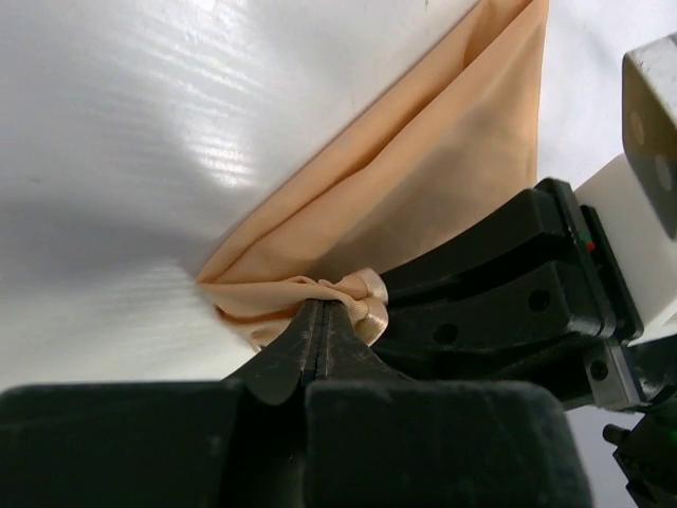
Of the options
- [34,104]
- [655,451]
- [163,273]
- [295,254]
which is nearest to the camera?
[34,104]

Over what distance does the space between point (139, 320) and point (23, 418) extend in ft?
0.396

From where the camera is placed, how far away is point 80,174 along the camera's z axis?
10.6cm

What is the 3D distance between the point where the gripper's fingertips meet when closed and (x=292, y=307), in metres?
0.013

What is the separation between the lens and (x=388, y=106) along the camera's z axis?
0.508ft

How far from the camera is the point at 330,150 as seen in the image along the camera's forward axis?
0.152m

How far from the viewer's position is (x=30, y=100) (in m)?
0.091

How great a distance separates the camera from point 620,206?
13.6cm

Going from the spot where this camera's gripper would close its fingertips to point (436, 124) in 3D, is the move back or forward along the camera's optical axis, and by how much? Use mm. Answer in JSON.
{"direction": "forward", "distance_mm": 19}

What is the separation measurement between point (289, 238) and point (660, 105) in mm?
117

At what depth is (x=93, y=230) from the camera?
0.116 metres

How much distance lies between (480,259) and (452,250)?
1.3 centimetres

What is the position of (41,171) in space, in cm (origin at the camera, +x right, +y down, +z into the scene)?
(-7.3, -2.2, 10.0)

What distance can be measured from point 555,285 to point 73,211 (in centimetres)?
13.5

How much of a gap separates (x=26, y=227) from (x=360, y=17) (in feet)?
0.371

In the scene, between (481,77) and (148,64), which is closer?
(148,64)

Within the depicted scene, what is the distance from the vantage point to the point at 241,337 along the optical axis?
18.0cm

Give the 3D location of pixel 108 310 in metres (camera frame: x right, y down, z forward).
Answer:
(-0.076, 0.016, 0.134)

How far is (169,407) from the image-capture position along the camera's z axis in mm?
33

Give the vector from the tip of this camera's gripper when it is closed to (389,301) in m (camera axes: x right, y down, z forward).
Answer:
(0.024, 0.000, 0.010)

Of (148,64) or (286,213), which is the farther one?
(286,213)

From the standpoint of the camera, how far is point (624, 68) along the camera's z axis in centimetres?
11.4

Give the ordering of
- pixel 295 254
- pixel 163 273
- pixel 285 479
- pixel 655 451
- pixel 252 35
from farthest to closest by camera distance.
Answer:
pixel 655 451 > pixel 295 254 > pixel 163 273 > pixel 252 35 > pixel 285 479

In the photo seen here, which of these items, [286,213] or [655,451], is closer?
[286,213]

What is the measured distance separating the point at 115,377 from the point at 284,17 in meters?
0.135

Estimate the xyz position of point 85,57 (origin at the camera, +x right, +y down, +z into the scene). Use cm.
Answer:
(-5.8, -4.6, 9.3)

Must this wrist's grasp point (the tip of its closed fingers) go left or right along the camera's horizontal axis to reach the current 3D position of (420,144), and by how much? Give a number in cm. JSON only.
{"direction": "right", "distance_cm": 3.8}
